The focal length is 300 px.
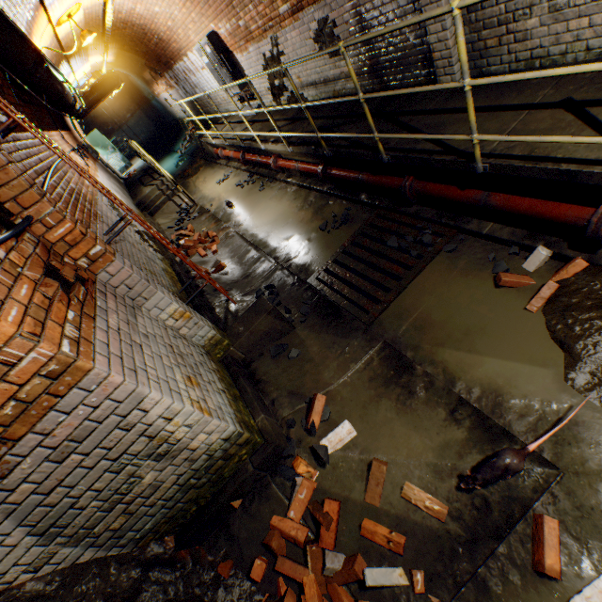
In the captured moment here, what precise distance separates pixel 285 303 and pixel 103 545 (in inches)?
121

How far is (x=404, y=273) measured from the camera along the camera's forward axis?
3.75m

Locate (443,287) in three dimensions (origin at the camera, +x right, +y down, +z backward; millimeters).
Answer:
(1608, -154, -3396)

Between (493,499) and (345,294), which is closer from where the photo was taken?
(493,499)

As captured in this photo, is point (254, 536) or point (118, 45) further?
point (118, 45)

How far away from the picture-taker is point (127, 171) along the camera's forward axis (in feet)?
52.4

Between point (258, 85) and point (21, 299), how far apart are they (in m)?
8.25

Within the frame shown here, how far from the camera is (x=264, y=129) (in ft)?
23.3

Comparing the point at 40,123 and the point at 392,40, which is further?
the point at 40,123

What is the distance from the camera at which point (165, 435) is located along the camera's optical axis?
2.05m

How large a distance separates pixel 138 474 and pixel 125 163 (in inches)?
714

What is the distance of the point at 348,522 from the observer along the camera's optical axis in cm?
241

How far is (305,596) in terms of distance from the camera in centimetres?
220

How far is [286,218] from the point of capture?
20.3ft

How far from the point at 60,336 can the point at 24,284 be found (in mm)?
391

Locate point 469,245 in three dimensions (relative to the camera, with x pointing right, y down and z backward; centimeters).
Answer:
(198, -64, -353)

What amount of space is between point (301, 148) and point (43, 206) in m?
4.14

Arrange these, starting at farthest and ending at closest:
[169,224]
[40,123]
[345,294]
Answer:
[169,224], [40,123], [345,294]

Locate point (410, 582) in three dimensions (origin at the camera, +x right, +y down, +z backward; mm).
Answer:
(756, 1943, -2076)

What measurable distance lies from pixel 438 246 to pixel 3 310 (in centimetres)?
389

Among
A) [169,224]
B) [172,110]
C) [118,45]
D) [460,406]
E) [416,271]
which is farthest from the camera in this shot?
[172,110]

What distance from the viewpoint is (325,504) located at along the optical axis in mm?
2408

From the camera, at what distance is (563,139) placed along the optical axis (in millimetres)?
2123
